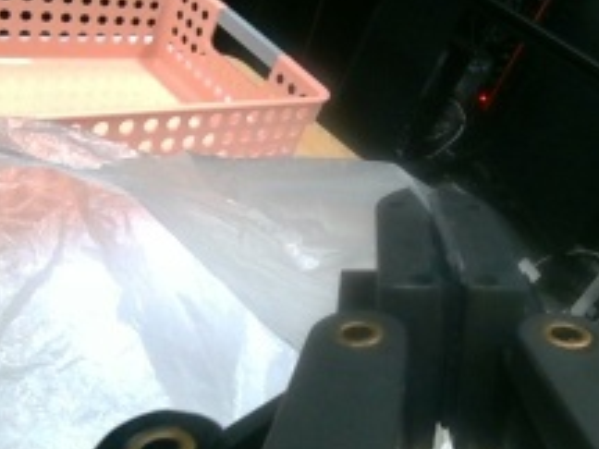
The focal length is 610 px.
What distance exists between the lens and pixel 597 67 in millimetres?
975

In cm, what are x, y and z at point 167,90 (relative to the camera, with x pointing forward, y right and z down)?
(54.0, -11.1, -11.7)

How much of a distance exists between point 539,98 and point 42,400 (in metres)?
1.864

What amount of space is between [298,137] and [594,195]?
1.446 m

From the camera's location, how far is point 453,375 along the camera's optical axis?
0.262 feet

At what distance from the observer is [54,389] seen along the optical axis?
0.931 ft

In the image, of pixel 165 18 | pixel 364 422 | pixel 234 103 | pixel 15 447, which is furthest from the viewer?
pixel 165 18

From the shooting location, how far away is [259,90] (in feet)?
1.597

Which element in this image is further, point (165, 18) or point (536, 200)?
point (536, 200)

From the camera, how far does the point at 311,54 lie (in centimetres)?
152.5

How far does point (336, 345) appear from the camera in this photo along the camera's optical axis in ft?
0.231

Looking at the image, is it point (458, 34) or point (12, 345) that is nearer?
point (12, 345)

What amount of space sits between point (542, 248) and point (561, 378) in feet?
6.090

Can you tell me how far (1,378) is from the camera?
283mm

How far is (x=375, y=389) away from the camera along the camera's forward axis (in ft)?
0.205

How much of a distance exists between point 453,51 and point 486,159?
1.361ft

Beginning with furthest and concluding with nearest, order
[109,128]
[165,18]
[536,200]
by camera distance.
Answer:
[536,200] → [165,18] → [109,128]

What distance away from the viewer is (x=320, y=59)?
4.968 ft

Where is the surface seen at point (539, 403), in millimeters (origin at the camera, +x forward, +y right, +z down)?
(62, 26, 19)

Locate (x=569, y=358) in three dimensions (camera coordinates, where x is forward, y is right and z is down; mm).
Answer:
(64, 30, 15)

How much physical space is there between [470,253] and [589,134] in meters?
1.803

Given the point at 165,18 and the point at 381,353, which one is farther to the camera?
the point at 165,18

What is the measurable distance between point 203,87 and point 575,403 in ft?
1.662
